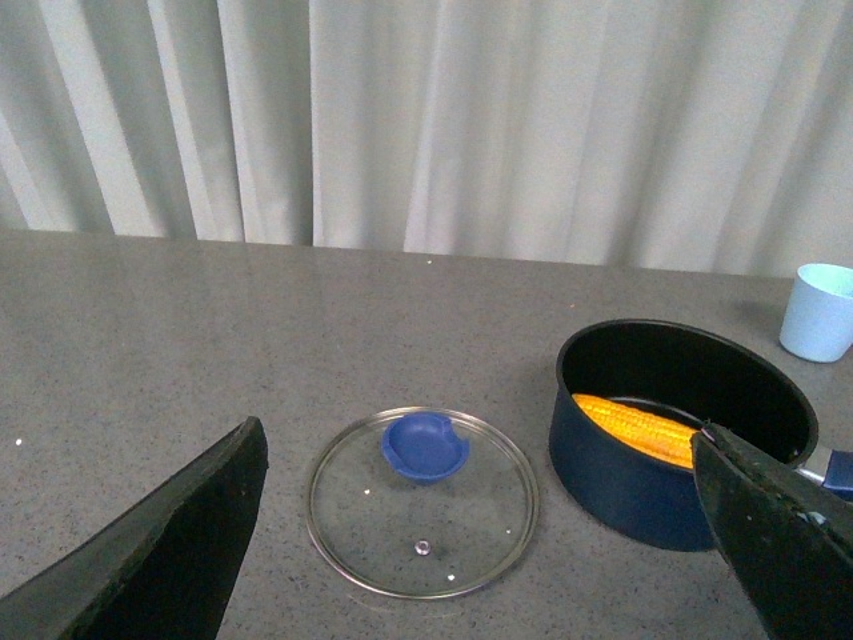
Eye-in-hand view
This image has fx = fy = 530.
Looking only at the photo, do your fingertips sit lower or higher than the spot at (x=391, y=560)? Higher.
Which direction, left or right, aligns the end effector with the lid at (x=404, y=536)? Left.
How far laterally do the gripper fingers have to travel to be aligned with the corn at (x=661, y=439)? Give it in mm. Right by 162 millimetres.
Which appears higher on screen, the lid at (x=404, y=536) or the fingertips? The fingertips.
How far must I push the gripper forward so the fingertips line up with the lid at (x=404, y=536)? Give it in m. ~0.163 metres.
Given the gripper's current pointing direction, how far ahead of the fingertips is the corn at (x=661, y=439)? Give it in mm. ~213 millimetres.
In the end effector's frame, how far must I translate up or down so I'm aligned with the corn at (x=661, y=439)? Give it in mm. Down by 191 millimetres.
